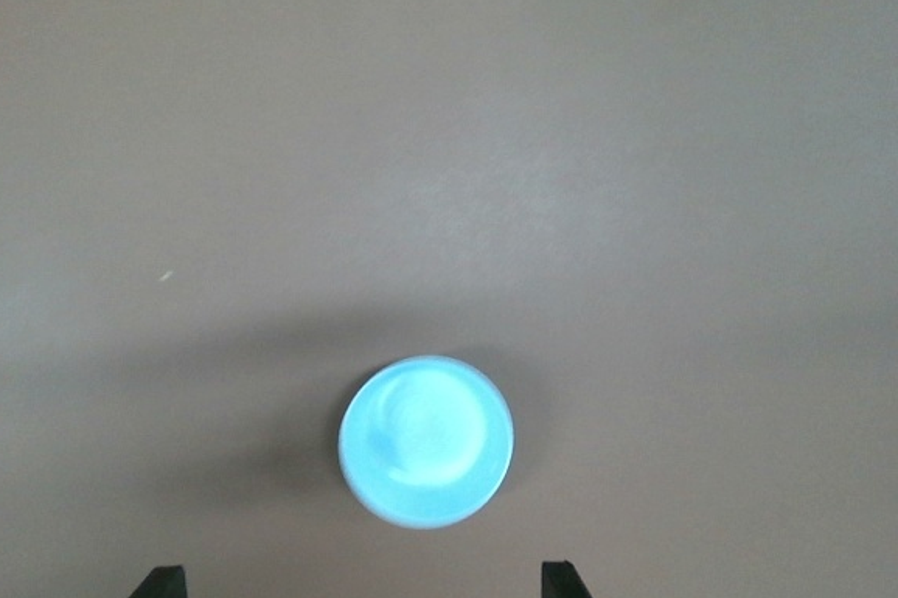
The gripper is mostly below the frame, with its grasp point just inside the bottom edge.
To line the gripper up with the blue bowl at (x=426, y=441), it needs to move 3.0 cm to the right.
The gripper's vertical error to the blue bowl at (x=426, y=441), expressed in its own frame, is 4.1 cm down.
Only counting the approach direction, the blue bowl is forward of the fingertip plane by 29.7 cm.
